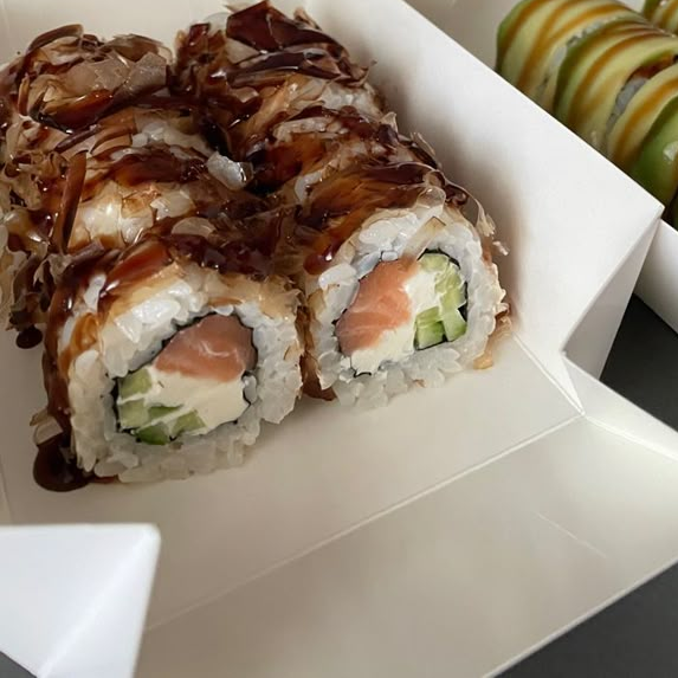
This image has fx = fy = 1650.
Q1. How far from the camera would you say the point at [194, 459] is?
1) 23.8 cm
2) 97.5 cm
3) 60.9 cm
4) 38.1 cm
A1. 4

Q2. What distance is the sushi roll at [349, 207] from the camera at?
1) 19.6 cm
2) 39.1 cm
3) 78.0 cm
A2. 2

Q3. What's the camera depth reading for the point at [608, 212]?
1) 39.5 cm
2) 19.5 cm
A3. 1

Q4. Give me the depth of the point at [19, 157].
1) 42.1 cm
2) 76.5 cm
A4. 1

Q5. What depth would a depth sensor at the camera report for the point at [247, 361]?
1) 20.5 cm
2) 37.7 cm
A5. 2

